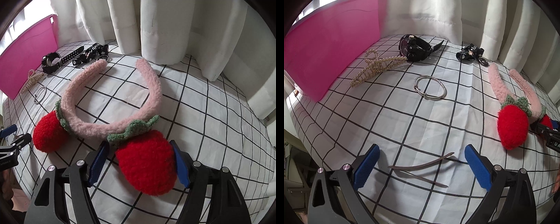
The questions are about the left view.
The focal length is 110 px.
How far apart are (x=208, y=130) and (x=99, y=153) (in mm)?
141

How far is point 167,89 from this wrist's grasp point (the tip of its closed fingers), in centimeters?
9.9

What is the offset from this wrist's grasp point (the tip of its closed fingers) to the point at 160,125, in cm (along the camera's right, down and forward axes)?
(2.6, -2.6, 0.3)

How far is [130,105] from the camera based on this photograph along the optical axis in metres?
0.147

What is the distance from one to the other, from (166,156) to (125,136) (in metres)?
0.040

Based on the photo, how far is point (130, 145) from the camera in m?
0.093

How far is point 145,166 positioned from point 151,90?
0.295ft

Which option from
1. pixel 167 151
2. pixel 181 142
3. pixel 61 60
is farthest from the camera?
pixel 61 60

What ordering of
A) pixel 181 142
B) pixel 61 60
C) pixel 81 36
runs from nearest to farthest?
pixel 181 142 < pixel 61 60 < pixel 81 36

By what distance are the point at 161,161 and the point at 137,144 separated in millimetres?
25

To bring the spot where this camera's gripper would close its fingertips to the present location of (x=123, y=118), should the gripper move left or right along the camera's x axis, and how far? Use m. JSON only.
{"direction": "left", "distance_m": 0.021}

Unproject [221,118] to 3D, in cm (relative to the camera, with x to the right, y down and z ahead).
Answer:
(13.5, 0.2, 13.6)

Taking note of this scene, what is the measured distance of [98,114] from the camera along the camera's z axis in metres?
0.141

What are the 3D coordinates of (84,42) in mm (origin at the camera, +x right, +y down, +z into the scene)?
(-197, -272, 279)

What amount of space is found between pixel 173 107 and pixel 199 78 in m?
0.101

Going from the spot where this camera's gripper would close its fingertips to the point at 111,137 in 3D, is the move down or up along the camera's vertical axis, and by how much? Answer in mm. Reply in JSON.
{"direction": "up", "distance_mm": 18}

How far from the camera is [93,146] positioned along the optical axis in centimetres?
12.0

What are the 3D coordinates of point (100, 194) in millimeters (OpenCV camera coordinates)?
(-43, 89, 93)

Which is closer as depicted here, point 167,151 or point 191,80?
point 167,151

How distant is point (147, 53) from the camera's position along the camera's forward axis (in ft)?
0.585

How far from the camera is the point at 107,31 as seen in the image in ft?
0.801

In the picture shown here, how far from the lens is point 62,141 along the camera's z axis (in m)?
0.104

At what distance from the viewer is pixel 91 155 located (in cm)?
8.4

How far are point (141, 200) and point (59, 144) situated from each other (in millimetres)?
117

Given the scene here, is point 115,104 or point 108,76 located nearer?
point 115,104

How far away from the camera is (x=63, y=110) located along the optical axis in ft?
0.346

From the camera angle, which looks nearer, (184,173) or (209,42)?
(184,173)
